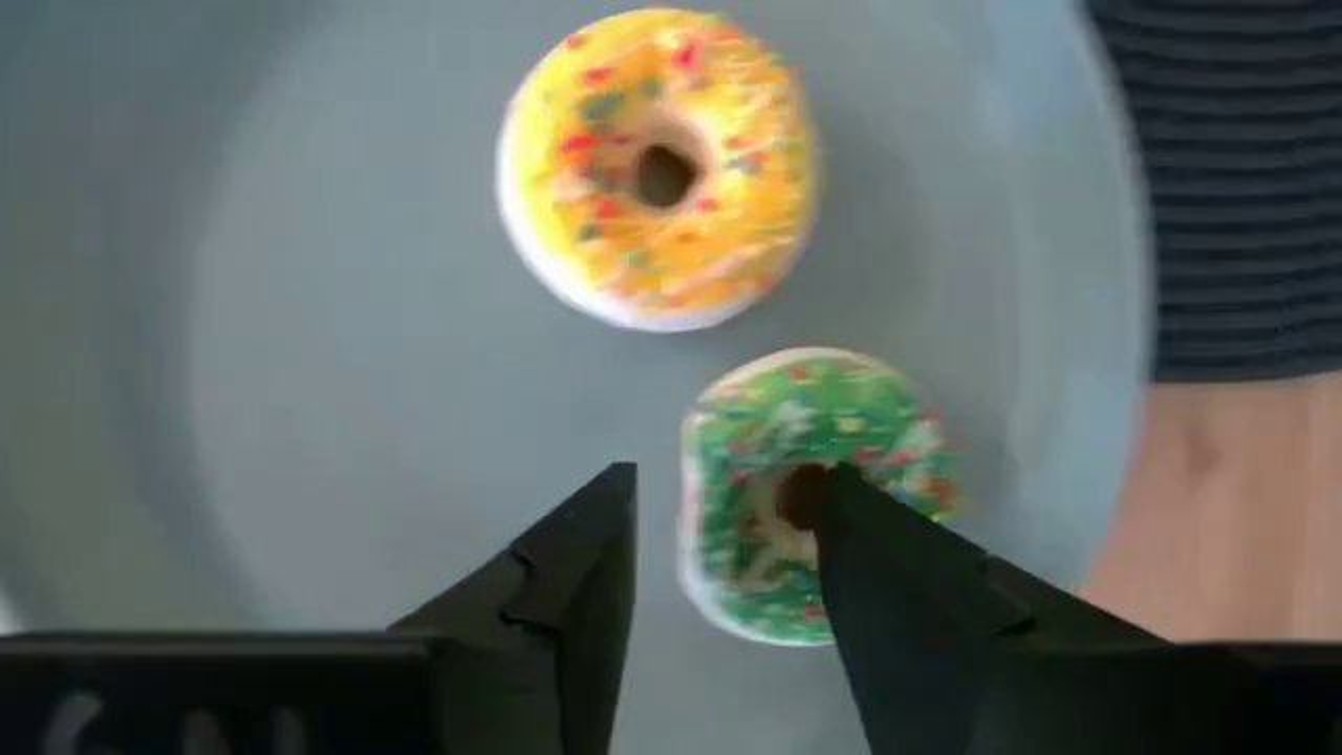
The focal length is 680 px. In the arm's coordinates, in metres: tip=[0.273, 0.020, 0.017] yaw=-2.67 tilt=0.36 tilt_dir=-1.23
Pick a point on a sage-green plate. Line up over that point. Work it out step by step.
Sage-green plate: pixel (315, 315)
Going straight down, the gripper lands at: (738, 502)
Gap right in the image ≈ -0.077 m
Gap up in the image ≈ 0.031 m
Image right, in the arm's axes = (cos(yaw), sin(yaw)) = (cos(-2.67), sin(-2.67)) = (-0.891, -0.454)
Image up, in the arm's axes = (-sin(yaw), cos(yaw)) = (0.454, -0.891)
Move = gap right × image right + gap up × image up = -0.077 × (-0.891, -0.454) + 0.031 × (0.454, -0.891) = (0.083, 0.007) m
New position = tip + move = (0.273, 0.020) + (0.083, 0.007) = (0.356, 0.027) m
Distance to move = √(0.083² + 0.007²) = 0.083 m
Lined up already (within 0.02 m)? 0.083 ≥ 0.02, so no
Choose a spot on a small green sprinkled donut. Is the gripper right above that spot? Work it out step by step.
Small green sprinkled donut: pixel (808, 493)
Going straight down, the gripper lands at: (738, 502)
Gap right in the image ≈ 0.011 m
Gap up in the image ≈ 0.001 m
Image right, in the arm's axes = (cos(yaw), sin(yaw)) = (cos(-2.67), sin(-2.67)) = (-0.891, -0.454)
Image up, in the arm's axes = (-sin(yaw), cos(yaw)) = (0.454, -0.891)
Move = gap right × image right + gap up × image up = 0.011 × (-0.891, -0.454) + 0.001 × (0.454, -0.891) = (-0.009, -0.006) m
New position = tip + move = (0.273, 0.020) + (-0.009, -0.006) = (0.264, 0.014) m
Distance to move = √((-0.009)² + (-0.006)²) = 0.011 m
Lined up (within 0.02 m)? 0.011 < 0.02, so yes
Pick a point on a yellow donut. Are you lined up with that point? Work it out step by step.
Yellow donut: pixel (655, 162)
Going straight down, the gripper lands at: (738, 502)
Gap right in the image ≈ -0.013 m
Gap up in the image ≈ 0.056 m
Image right, in the arm's axes = (cos(yaw), sin(yaw)) = (cos(-2.67), sin(-2.67)) = (-0.891, -0.454)
Image up, in the arm's axes = (-sin(yaw), cos(yaw)) = (0.454, -0.891)
Move = gap right × image right + gap up × image up = -0.013 × (-0.891, -0.454) + 0.056 × (0.454, -0.891) = (0.037, -0.044) m
New position = tip + move = (0.273, 0.020) + (0.037, -0.044) = (0.310, -0.024) m
Distance to move = √(0.037² + (-0.044)²) = 0.057 m
Lined up (within 0.02 m)? 0.057 ≥ 0.02, so no
